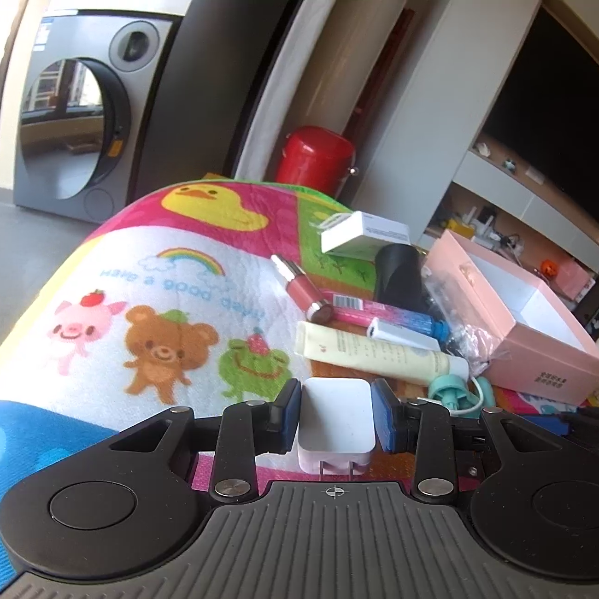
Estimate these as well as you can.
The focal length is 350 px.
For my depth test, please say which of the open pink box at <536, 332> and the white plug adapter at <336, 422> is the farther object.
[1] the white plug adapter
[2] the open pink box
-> 2
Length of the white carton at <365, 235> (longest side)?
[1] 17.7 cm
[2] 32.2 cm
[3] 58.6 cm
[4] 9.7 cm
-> 4
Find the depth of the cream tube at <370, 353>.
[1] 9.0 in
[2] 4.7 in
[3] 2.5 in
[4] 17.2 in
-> 1
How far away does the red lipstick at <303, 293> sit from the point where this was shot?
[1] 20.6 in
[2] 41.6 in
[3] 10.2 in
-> 3
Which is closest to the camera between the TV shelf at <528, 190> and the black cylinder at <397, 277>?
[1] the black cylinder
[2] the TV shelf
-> 1
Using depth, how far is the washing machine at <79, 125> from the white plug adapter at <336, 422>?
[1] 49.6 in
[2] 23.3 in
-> 1
